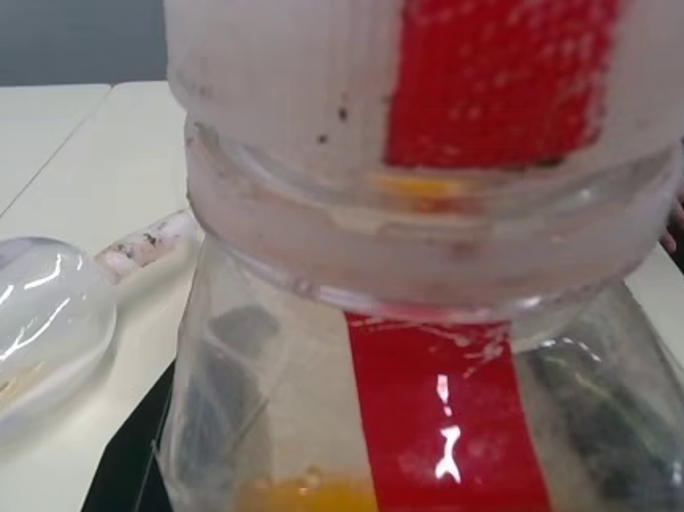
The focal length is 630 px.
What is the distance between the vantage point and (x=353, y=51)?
126mm

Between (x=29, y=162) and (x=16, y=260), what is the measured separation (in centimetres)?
25.7

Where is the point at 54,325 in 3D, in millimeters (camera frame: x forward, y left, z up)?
(235, 110, -27)

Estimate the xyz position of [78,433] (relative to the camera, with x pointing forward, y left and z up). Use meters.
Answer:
(0.246, 0.106, -0.072)

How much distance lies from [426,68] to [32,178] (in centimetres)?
38.8

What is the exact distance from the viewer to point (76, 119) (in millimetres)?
528

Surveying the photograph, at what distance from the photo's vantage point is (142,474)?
64 mm

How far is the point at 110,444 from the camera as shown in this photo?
0.219ft

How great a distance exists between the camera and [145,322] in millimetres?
296

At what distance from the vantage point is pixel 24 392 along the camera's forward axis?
229mm

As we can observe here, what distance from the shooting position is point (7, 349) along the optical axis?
223mm

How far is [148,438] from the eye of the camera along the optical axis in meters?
0.068

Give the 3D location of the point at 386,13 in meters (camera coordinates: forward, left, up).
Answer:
(0.122, -0.009, 0.047)

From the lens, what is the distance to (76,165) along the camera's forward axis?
0.451 meters

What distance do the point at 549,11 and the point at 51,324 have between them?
0.659 feet

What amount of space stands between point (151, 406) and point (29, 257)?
19.5cm
